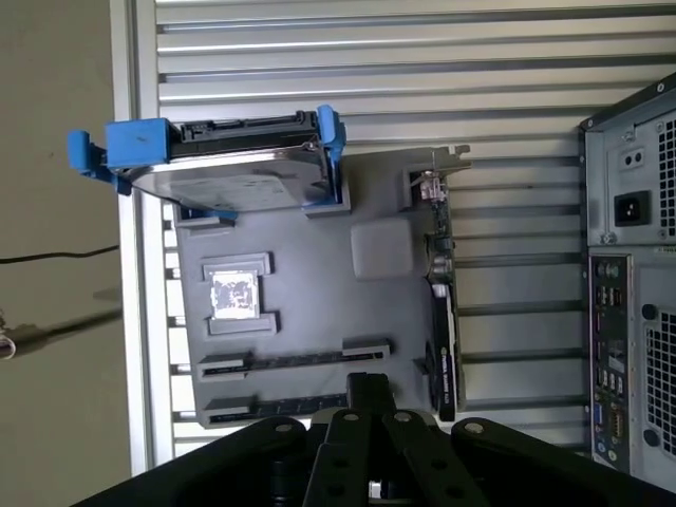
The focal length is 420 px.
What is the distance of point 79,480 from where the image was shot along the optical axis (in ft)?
3.760

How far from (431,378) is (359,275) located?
4.91 inches

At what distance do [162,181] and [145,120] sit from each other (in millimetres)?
34

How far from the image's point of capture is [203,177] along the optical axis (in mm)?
209

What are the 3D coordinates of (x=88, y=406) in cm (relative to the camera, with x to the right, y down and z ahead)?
(-68.8, 40.7, 113.4)

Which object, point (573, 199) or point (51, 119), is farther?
point (51, 119)

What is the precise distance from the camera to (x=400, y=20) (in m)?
0.334

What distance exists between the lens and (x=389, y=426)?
11.0 centimetres

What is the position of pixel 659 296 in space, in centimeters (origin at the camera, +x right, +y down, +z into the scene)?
(20.0, 2.4, 25.8)

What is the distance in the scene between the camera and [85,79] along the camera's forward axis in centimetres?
112.1

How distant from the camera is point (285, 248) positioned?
0.332 m

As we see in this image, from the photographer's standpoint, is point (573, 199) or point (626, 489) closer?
point (626, 489)

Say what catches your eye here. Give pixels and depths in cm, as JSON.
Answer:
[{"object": "holder tray", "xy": [306, 306], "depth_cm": 33.3}]

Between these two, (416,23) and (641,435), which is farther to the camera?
(416,23)

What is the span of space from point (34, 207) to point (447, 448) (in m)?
1.358

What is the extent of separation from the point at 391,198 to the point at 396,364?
0.133m

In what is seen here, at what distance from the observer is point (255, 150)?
0.609 ft

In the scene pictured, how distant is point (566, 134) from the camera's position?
0.335 metres
